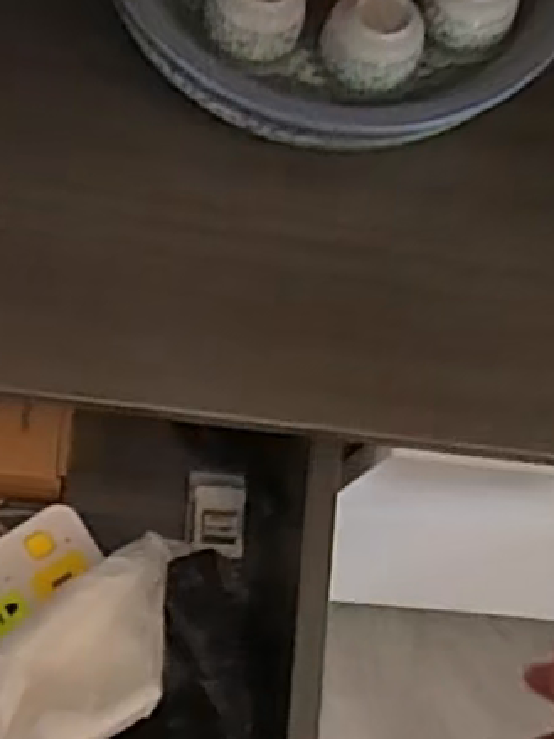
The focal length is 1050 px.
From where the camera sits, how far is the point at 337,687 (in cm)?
151.6

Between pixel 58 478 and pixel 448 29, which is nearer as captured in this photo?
pixel 448 29

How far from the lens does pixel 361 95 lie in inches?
20.55

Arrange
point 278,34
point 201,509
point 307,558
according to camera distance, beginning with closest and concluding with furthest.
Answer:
point 278,34 < point 307,558 < point 201,509

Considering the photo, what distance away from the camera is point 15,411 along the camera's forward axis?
1.938 feet

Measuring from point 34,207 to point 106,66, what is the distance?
74 mm

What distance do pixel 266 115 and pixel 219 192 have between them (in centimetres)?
4.0

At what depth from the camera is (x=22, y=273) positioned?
517 millimetres

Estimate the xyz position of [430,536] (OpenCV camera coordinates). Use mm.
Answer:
(219, 242, 1520)

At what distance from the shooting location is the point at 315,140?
1.707 feet

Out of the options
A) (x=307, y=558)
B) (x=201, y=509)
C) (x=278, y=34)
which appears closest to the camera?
(x=278, y=34)

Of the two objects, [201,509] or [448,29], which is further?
[201,509]

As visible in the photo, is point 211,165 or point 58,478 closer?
point 211,165

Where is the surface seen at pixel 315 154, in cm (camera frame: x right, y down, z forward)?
(1.7, -9.9, 52.2)

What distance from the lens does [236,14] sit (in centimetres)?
50.4

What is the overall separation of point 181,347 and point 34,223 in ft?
0.306

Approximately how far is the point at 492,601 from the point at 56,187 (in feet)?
3.926

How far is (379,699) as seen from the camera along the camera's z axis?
1489 millimetres

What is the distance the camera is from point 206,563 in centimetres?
56.2

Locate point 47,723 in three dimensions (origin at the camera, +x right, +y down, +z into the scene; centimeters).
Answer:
(-11.6, 17.9, 50.6)

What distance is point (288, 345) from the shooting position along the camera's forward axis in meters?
0.534

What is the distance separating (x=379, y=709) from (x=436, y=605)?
0.179 metres

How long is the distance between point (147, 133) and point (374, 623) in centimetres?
117.3
